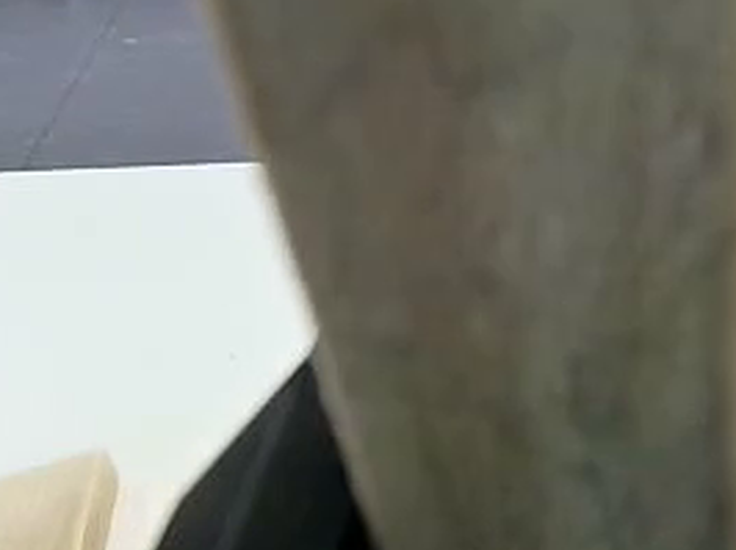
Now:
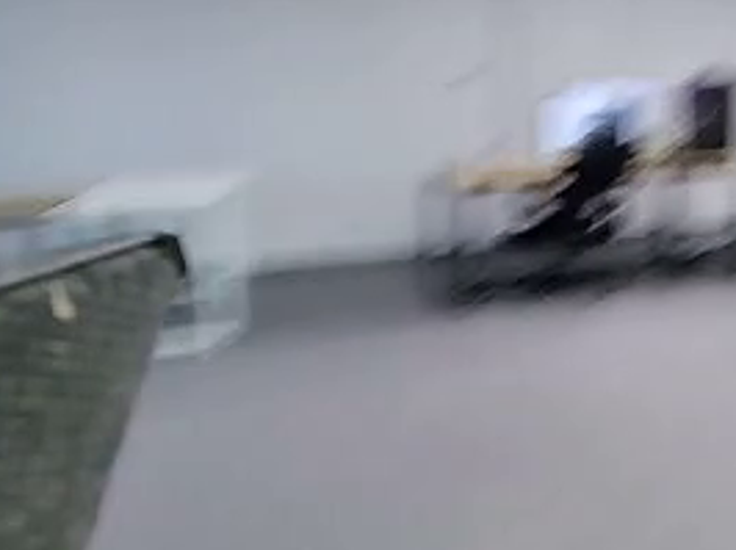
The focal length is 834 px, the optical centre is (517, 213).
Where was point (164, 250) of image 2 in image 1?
on the gripper
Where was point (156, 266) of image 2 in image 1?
on the gripper
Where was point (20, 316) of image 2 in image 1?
on the gripper
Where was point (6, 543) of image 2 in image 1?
on the gripper
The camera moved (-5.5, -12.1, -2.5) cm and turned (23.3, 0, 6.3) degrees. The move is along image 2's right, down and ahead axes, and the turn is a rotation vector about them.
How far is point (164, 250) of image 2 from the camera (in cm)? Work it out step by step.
In image 1: it moves with the camera, so can't triangulate
Depth by eye ≈ 8.6 cm
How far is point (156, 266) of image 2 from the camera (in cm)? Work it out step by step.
In image 1: it moves with the camera, so can't triangulate
Depth by eye ≈ 8.3 cm
